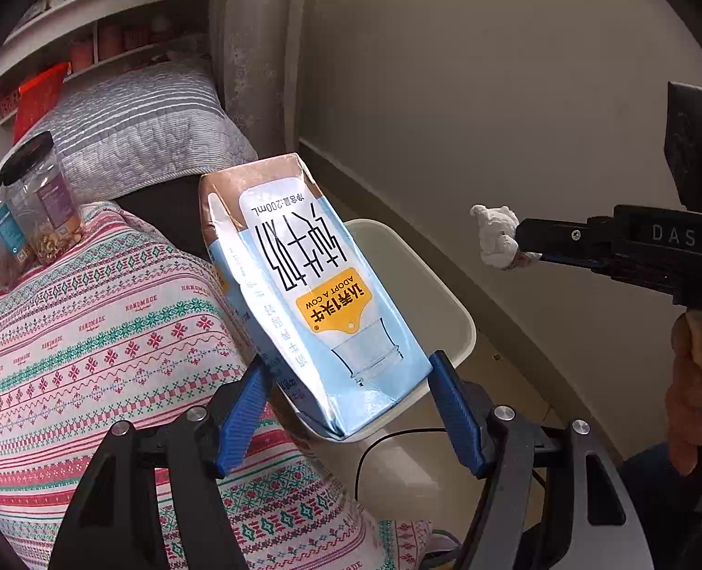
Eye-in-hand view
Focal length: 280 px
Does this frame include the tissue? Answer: yes
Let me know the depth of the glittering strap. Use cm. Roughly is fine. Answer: I can't see the glittering strap here.
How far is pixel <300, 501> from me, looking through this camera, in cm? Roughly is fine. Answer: 17 cm
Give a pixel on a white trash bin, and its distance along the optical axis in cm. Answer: <453, 313>, 33 cm
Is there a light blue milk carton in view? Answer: yes
